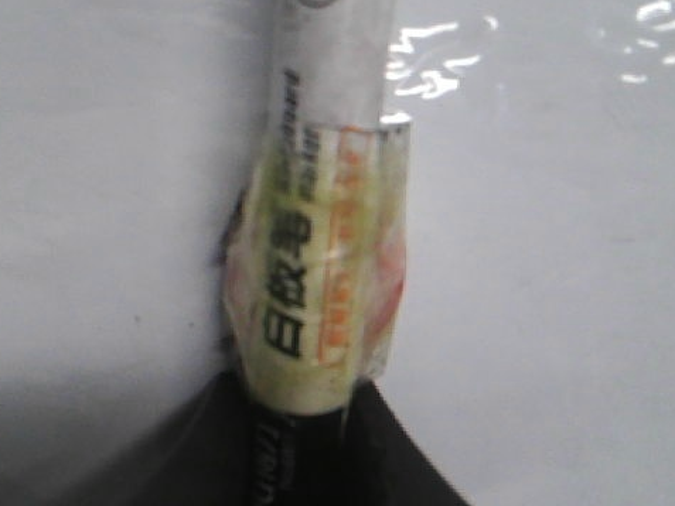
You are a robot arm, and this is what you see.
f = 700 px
How far is the marker located at [326, 201] away from the spot at [430, 102]? A rough figure will do.

41 millimeters

Can you tell if the spot at [205, 393] is closer to the camera than the marker located at [326, 201]? Return a boolean.

false

How far away does the spot at [469, 269] sit from the point where this was shot? A rough figure will do.

126 millimeters

I'd like the distance from the camera to the spot at [630, 354]. A rough figure will do.

139 millimeters

Range to the spot at [430, 102]? A rough figure will do.

116 millimeters

What's the distance to the spot at [118, 313] from the camera position? A rough figure will do.

115 millimeters

